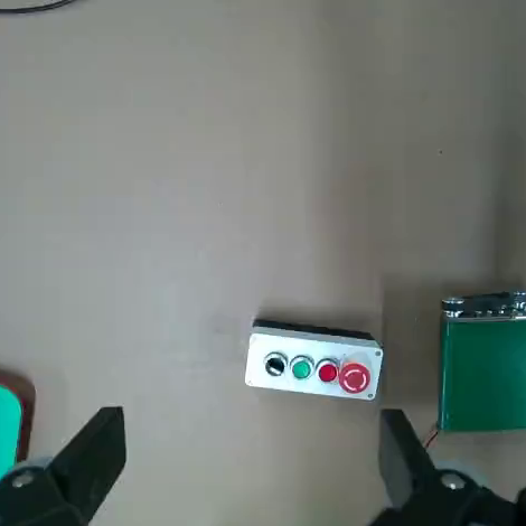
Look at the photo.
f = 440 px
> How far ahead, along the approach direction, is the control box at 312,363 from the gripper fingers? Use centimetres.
38.2 centimetres.
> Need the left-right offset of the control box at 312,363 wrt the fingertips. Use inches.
1.8 inches to the right.
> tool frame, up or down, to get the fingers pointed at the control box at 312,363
Down.
